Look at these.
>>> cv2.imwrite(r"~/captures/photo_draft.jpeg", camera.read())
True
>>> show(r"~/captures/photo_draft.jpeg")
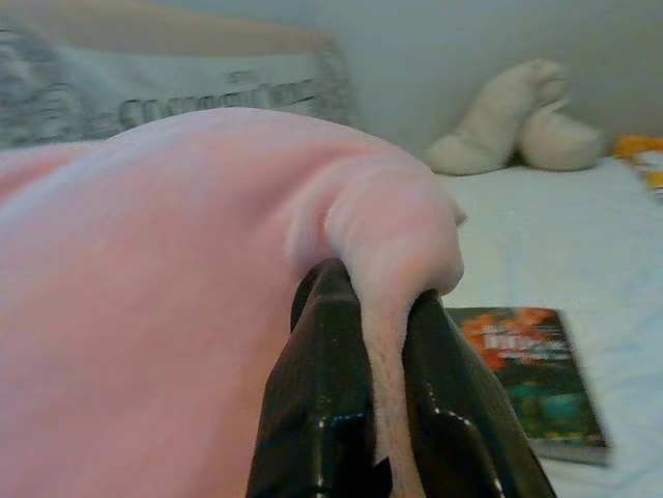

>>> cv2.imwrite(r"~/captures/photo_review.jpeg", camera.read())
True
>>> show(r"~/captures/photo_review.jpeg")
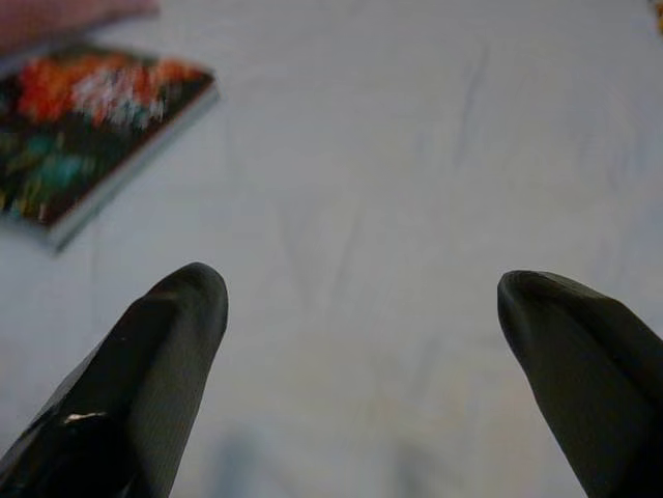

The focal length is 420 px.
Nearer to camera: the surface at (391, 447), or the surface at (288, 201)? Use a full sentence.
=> Of the two, the surface at (391, 447) and the surface at (288, 201), the one nearest the camera is the surface at (391, 447).
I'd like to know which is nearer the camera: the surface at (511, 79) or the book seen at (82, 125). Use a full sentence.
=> Measured from the camera, the closer of the surface at (511, 79) and the book seen at (82, 125) is the book seen at (82, 125).
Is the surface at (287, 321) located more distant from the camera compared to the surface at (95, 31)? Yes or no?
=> No.
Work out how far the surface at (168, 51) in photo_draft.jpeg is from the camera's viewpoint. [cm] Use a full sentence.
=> The z-distance from the camera to the surface at (168, 51) in photo_draft.jpeg is 80.9 centimetres.
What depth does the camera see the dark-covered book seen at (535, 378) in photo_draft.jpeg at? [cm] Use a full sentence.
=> From the look of it, the dark-covered book seen at (535, 378) in photo_draft.jpeg is 42.0 centimetres from the camera.
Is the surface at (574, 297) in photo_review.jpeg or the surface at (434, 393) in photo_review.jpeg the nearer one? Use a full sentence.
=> When the surface at (574, 297) in photo_review.jpeg and the surface at (434, 393) in photo_review.jpeg are compared by distance to the camera, the closer is the surface at (574, 297) in photo_review.jpeg.
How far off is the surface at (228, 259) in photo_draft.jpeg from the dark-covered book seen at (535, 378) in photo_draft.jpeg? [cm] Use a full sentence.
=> The actual distance between the dark-covered book seen at (535, 378) in photo_draft.jpeg and the surface at (228, 259) in photo_draft.jpeg is close to 41.4 centimetres.
